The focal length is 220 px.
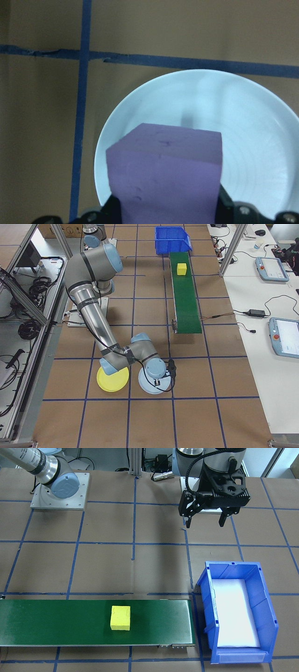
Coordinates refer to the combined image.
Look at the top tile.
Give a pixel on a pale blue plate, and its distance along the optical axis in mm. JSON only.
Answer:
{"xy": [242, 154], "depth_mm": 189}

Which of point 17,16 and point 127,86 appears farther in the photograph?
point 17,16

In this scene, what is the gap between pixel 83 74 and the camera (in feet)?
0.725

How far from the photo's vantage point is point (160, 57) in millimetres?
201

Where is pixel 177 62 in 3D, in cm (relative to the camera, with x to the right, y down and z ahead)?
(2.4, -4.5, 19.7)

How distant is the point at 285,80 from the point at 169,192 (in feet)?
0.445

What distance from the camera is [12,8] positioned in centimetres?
23.4

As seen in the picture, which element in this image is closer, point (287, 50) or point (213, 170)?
point (213, 170)

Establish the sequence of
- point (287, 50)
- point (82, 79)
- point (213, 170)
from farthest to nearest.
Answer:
point (82, 79)
point (287, 50)
point (213, 170)

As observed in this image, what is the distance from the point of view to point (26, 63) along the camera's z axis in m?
0.236

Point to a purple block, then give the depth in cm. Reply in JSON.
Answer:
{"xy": [164, 175], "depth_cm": 12.3}

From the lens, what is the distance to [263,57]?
18.0cm

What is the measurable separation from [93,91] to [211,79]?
0.382ft

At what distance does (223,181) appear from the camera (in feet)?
0.642

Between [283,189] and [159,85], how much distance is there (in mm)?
138

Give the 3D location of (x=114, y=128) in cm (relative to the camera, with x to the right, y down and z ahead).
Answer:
(-3.4, 1.6, 20.1)

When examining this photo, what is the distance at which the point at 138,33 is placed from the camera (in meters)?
0.204

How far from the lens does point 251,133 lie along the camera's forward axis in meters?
0.185

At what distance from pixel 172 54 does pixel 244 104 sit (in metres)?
0.077
